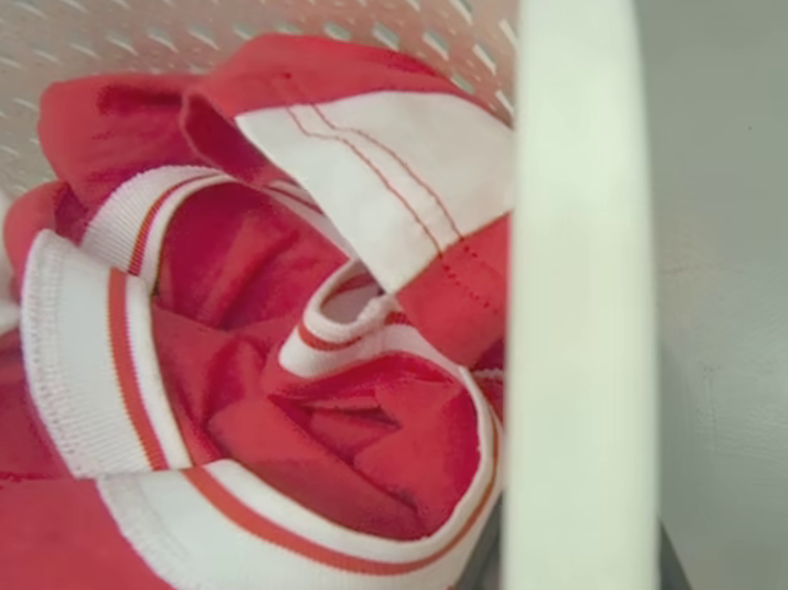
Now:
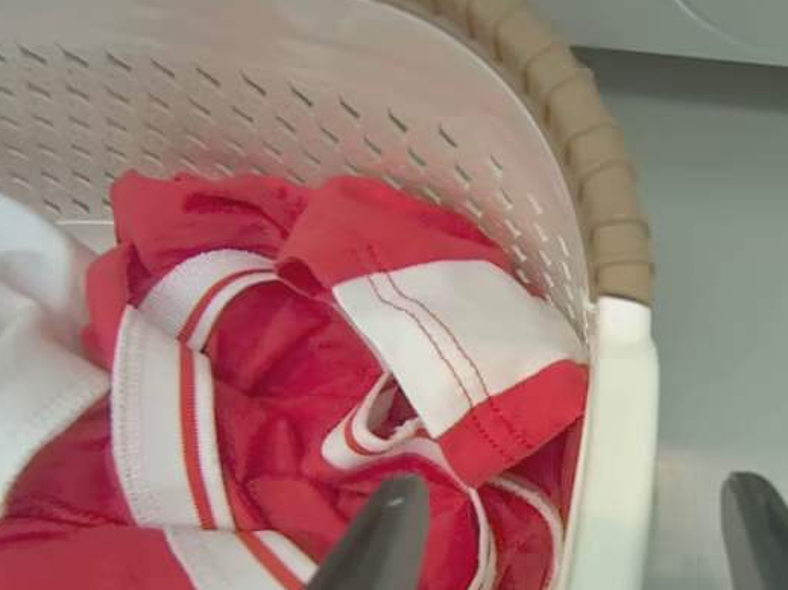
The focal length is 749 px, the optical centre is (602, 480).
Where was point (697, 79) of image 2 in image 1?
out of view
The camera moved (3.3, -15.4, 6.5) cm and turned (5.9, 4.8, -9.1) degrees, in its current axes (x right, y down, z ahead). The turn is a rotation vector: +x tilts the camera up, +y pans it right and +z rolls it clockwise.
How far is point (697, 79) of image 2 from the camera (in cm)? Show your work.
In image 1: out of view, so can't triangulate
Estimated depth ≈ 31.1 cm
